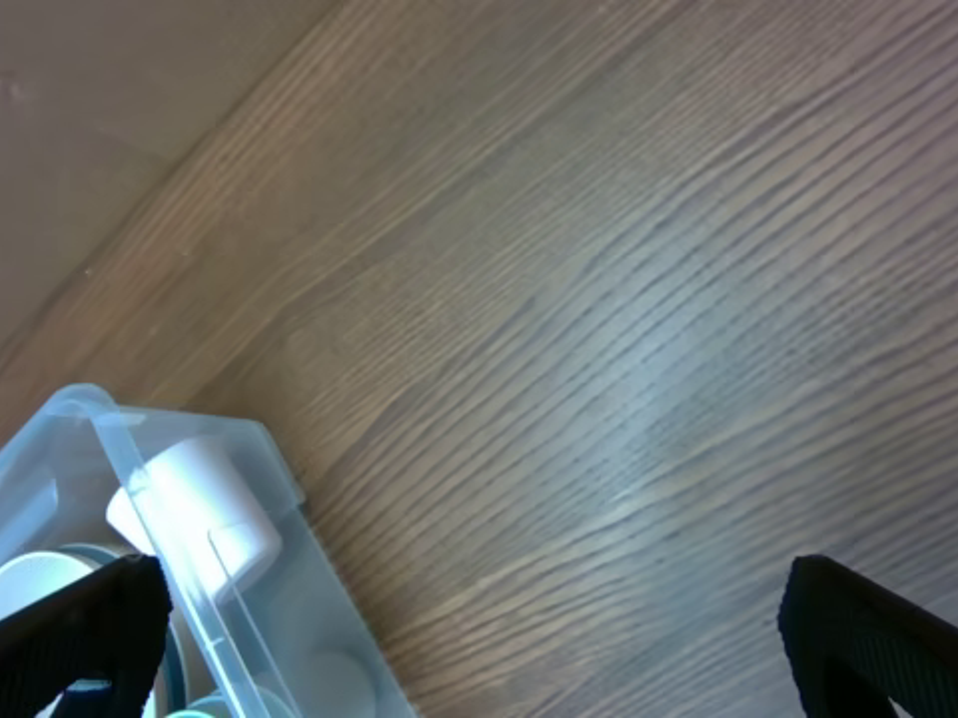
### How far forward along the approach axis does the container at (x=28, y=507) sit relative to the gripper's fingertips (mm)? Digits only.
240

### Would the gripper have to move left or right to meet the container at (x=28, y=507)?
left

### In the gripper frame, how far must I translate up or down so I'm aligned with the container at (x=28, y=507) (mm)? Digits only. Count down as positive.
173

